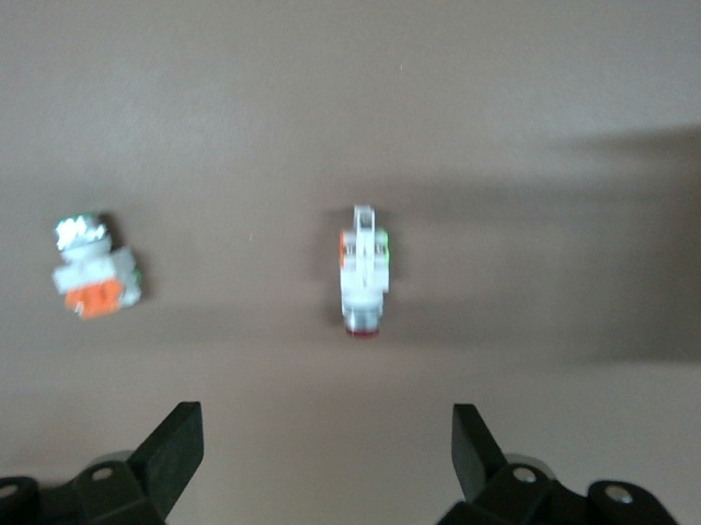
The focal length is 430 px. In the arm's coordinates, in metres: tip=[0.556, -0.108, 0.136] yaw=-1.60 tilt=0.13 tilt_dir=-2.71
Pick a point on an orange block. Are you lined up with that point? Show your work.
Orange block: at (96, 276)
Spot straight below the gripper: (328, 313)
Offset right in the picture ≈ -0.145 m
Offset up in the picture ≈ 0.037 m
Picture right, in the arm's axes = (cos(yaw), sin(yaw)) = (cos(-1.60), sin(-1.60)) = (-0.029, -1.000)
Picture up, in the arm's axes = (-sin(yaw), cos(yaw)) = (1.000, -0.029)
Move = offset right · picture right + offset up · picture up = -0.145 · (-0.029, -1.000) + 0.037 · (1.000, -0.029) = (0.041, 0.144) m
New position = tip + move = (0.556, -0.108) + (0.041, 0.144) = (0.597, 0.036) m
Length of the move = √(0.041² + 0.144²) = 0.150 m
Lined up (within 0.02 m)? 0.150 ≥ 0.02, so no
